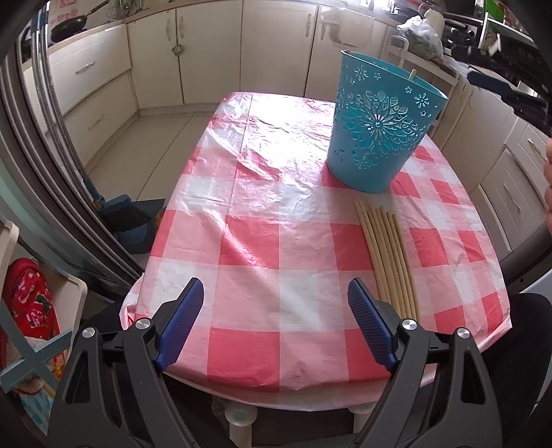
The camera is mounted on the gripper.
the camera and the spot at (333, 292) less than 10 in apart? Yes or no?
yes
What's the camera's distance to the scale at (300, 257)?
scale not found
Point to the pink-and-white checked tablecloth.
(262, 221)
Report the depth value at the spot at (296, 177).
11.7 in
